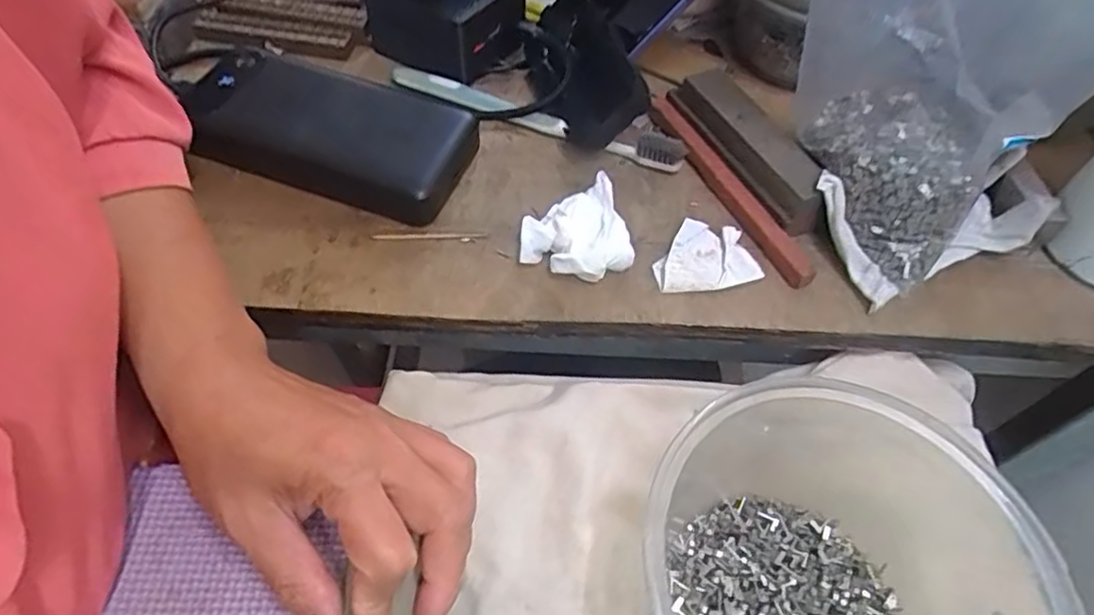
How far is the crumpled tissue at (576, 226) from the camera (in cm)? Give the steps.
Edge pixels: (518, 260), (622, 217)
Actual size ~ 5.6 cm
Apparent size = sqrt((622 - 518)**2 + (260 - 217)**2) = 113 px
Focal length ~ 650 px
Depth = focal length * actual size / apparent size = 650 * 5.6 / 113 = 32.2 cm
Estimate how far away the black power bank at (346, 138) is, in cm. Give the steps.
Edge pixels: (184, 85), (462, 176)
Actual size ~ 16.1 cm
Apparent size = sqrt((462 - 184)**2 + (176 - 85)**2) = 293 px
Depth = focal length * actual size / apparent size = 650 * 16.1 / 293 = 35.7 cm
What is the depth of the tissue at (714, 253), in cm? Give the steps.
Edge pixels: (653, 273), (760, 266)
Actual size ~ 5.6 cm
Apparent size = sqrt((760 - 653)**2 + (273 - 266)**2) = 107 px
Depth = focal length * actual size / apparent size = 650 * 5.6 / 107 = 34.0 cm
